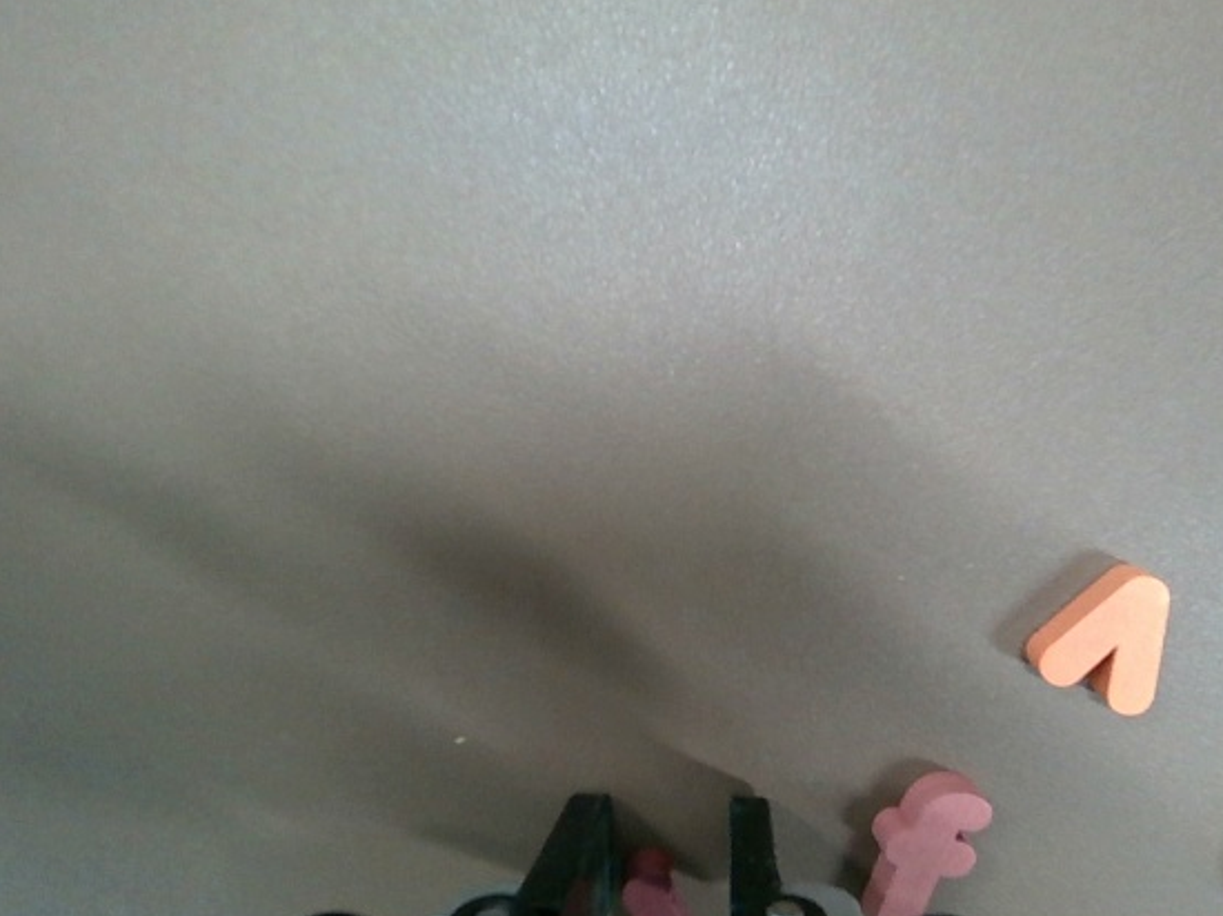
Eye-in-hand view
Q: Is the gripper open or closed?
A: It is open.
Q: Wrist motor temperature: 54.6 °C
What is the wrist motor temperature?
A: The wrist motor temperature is 54.6 °C.
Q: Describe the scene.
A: A mostly bare grey surface is seen from above, with soft shadows falling across it. An orange V-shaped piece and a pink piece shaped like an f lie toward the lower right. Dark gripper fingers reach in at the bottom edge, with another pinkish-red object partly visible between them.
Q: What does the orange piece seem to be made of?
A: It looks like it is made of foam or a similar matte material.
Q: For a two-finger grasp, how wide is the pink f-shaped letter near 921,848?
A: 16 millimeters
